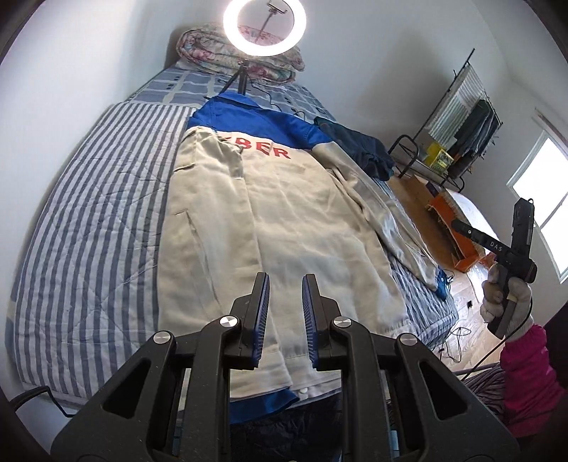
far object the beige jacket @ (270, 220) vs the spot at (377, 251): spot at (377, 251)
camera proximity the spot at (454, 182) vs the spot at (258, 81): spot at (258, 81)
orange box visible: Yes.
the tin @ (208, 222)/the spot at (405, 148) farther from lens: Tin not found.
